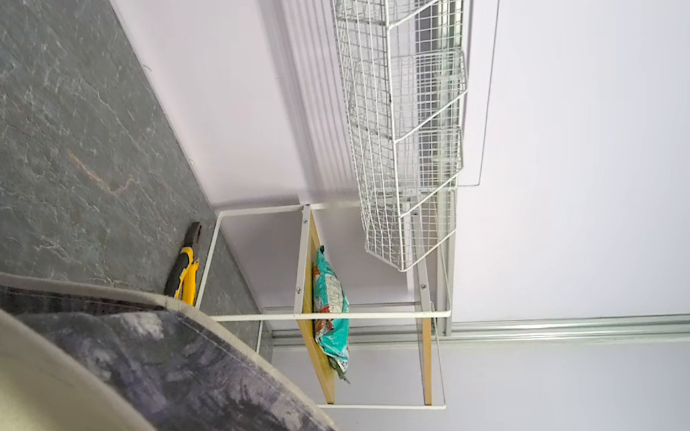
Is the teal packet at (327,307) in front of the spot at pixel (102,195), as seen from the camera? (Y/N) N
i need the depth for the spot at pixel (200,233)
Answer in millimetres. About 652 millimetres
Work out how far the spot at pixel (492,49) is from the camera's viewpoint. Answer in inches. About 22.6 inches
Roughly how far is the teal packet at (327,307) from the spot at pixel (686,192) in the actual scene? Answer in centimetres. About 55.6 centimetres
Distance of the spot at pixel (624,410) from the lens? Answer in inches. About 37.1 inches
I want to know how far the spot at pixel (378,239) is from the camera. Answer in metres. About 0.645 metres
